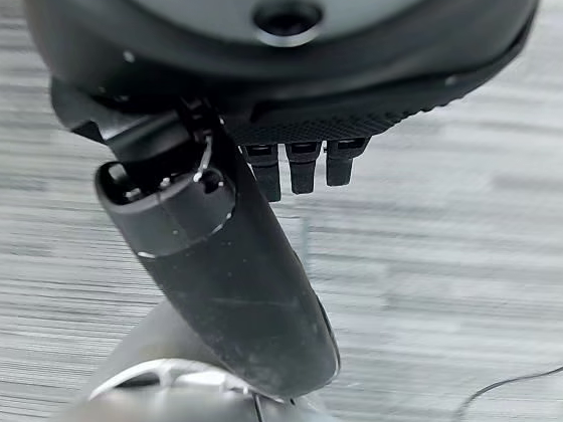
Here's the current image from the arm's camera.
How far into the scene is the surface at x=490, y=153, counting from the camera? Roughly is fine. Approx. 23 inches
How far do you reckon the surface at x=21, y=51 is from the surface at x=61, y=207? Roughly is fine. Approx. 14 inches
Is the surface at x=179, y=281 nearer than 1 inch to the camera or not? Return a boolean. False
Check which of the surface at x=21, y=51 and the surface at x=195, y=255 is farther from the camera. The surface at x=21, y=51
The surface at x=61, y=207 — depth? Roughly is fine. Approx. 24 inches
Tell me the distance from the viewpoint to the surface at x=434, y=208. Roughly is fine. Approx. 22 inches
